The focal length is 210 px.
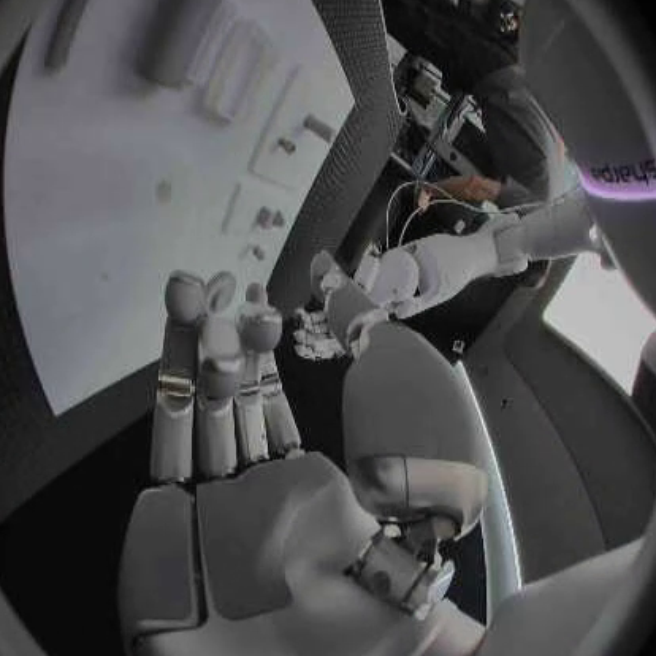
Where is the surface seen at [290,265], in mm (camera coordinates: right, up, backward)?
(-85, 117, -478)

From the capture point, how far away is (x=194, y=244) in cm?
19.6

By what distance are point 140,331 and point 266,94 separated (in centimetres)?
24.7

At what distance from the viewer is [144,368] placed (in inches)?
8.52

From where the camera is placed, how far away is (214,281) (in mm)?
254

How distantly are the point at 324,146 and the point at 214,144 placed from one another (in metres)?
0.203

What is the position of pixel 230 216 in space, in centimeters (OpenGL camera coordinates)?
(-11.4, 10.8, -22.2)

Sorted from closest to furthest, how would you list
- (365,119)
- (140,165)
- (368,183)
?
(140,165), (365,119), (368,183)

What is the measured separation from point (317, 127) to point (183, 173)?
163 millimetres

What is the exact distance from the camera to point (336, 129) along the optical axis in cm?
29.1

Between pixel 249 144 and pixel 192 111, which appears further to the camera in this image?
pixel 249 144

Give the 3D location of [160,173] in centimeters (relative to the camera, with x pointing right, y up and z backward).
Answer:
(-13.0, 10.1, -11.8)

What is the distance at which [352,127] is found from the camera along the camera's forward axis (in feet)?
1.080

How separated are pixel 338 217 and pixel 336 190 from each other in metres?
0.124

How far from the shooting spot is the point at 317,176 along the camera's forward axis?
1.122ft

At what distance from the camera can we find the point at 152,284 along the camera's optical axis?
16.9 cm

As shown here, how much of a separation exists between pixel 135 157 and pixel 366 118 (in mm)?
411

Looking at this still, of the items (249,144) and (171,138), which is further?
(249,144)

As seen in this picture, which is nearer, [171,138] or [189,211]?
[171,138]

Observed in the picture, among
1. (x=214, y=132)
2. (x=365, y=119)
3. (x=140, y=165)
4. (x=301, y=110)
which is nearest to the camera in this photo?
(x=140, y=165)

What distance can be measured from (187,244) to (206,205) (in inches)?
1.59

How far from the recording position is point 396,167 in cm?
127.1

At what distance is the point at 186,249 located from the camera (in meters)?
0.189
